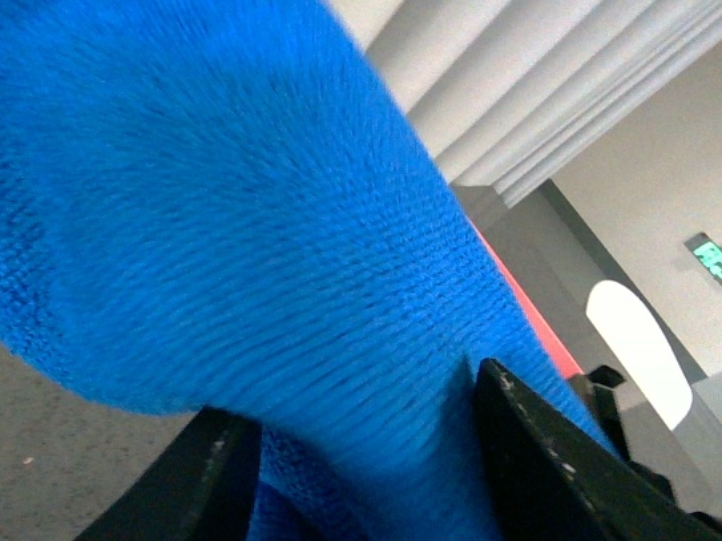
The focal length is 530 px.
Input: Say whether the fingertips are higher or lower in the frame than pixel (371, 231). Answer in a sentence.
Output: In the frame, the fingertips appear lower than pixel (371, 231).
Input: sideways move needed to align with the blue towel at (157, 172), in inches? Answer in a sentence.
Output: With respect to the gripper tips, the lateral displacement of the blue towel at (157, 172) is 1.4in to the left.
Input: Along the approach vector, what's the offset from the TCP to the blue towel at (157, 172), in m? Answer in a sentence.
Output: Ignoring sideways offset, the blue towel at (157, 172) is ahead of the fingertips along the approach axis by 0.005m.
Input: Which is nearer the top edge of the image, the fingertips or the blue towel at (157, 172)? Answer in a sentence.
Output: The blue towel at (157, 172) is closer to the top edge than the fingertips.
